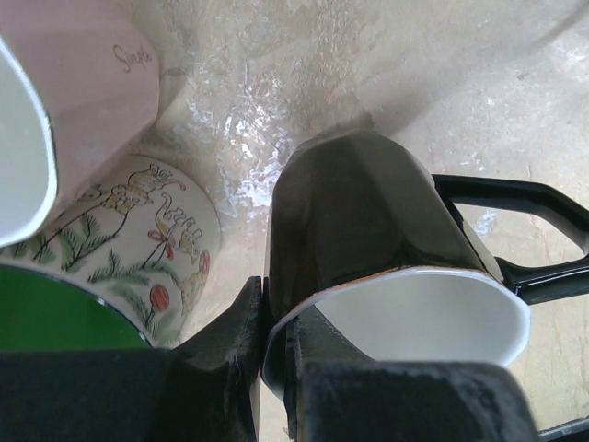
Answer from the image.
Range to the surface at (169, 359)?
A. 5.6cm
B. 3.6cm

B. 3.6cm

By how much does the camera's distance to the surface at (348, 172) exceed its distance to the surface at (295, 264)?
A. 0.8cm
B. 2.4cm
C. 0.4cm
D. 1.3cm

B. 2.4cm

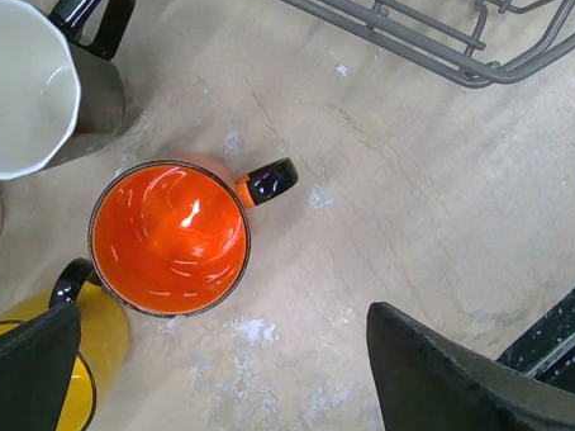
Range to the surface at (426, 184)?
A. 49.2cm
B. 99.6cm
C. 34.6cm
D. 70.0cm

C. 34.6cm

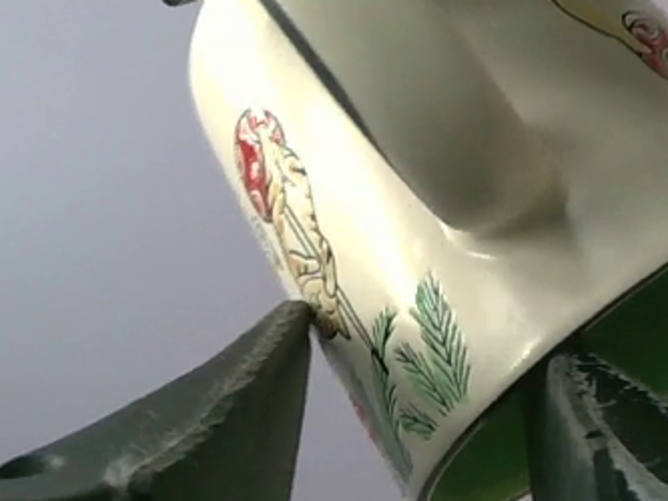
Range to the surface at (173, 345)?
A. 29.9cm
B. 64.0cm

B. 64.0cm

